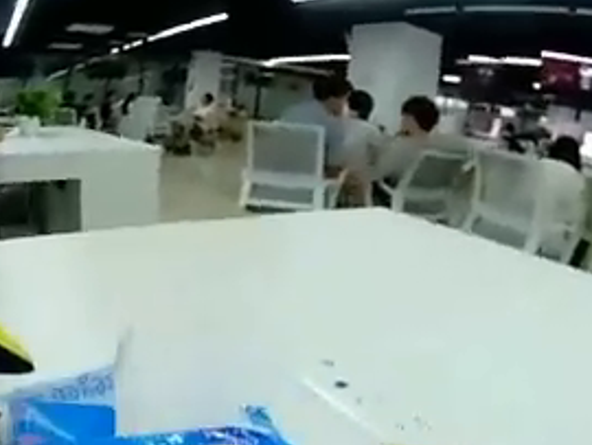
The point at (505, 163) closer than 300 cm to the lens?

yes

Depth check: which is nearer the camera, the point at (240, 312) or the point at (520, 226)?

the point at (240, 312)

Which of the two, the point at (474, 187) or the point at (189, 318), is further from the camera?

Probably the point at (474, 187).

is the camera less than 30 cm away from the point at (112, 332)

no

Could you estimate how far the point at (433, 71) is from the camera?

I'd estimate 455 cm.

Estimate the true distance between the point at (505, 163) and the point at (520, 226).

37 cm

